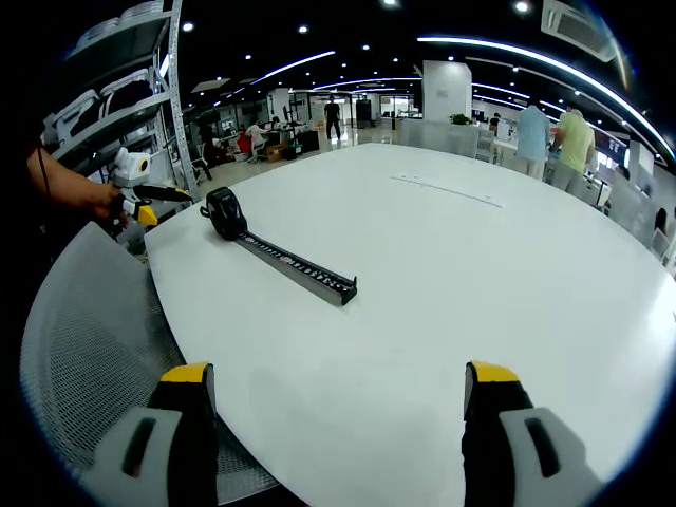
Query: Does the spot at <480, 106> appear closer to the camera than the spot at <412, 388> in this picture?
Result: No
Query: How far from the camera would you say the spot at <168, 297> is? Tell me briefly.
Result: Around 25.5 centimetres.
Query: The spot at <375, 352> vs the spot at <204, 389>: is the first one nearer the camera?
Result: No
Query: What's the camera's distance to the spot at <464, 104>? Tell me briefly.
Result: Approximately 337.8 centimetres.
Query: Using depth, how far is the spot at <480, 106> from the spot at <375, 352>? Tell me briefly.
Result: Just about 677.0 centimetres.
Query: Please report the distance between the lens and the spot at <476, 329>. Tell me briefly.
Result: The camera is 19.0 centimetres from the spot at <476, 329>.
